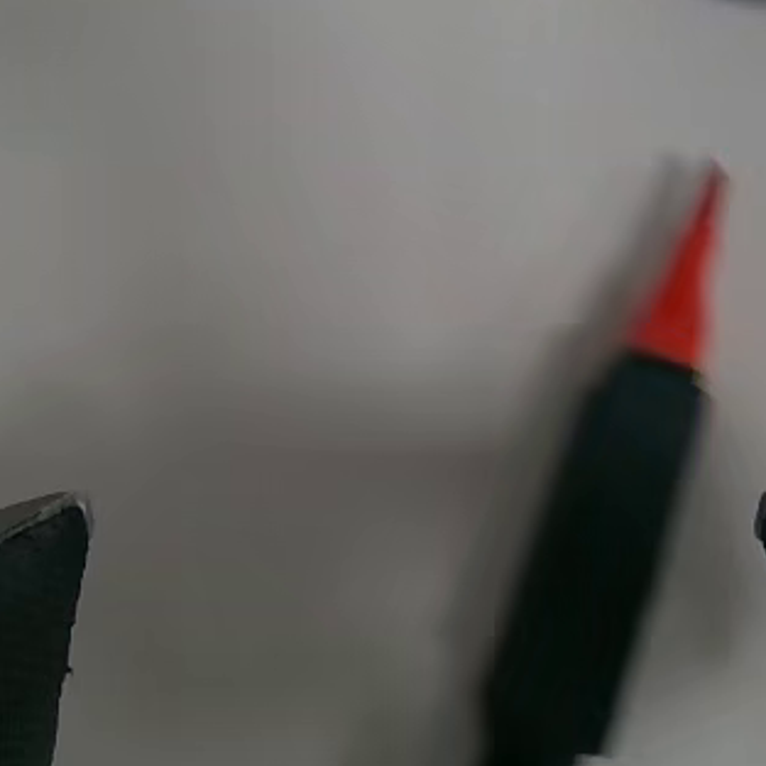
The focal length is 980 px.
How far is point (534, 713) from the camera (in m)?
0.107
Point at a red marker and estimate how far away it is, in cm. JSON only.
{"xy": [583, 591], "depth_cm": 11.1}
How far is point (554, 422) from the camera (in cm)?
11.8
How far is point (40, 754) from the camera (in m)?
0.085
